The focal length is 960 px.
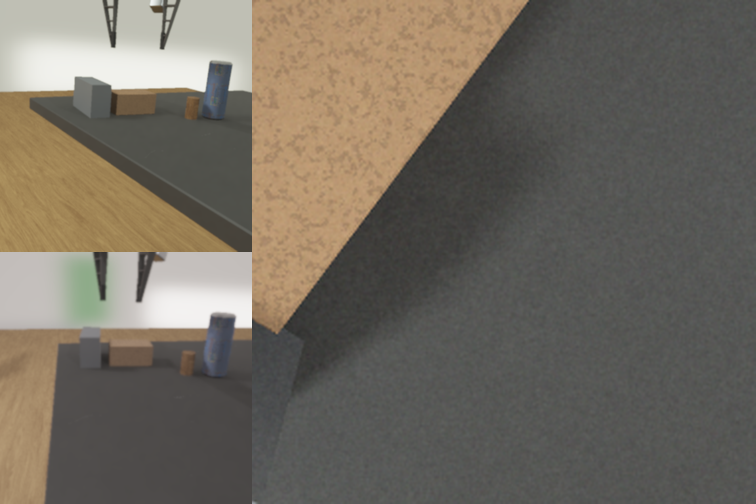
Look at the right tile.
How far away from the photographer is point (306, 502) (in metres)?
0.278

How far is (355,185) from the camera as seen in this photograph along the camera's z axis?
19.2 centimetres

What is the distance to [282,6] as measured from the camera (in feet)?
0.583

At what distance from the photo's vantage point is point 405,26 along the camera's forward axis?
18.0cm

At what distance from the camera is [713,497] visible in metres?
0.287

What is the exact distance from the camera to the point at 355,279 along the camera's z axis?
252mm

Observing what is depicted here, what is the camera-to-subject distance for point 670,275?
257 millimetres

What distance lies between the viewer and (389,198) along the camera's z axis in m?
0.244
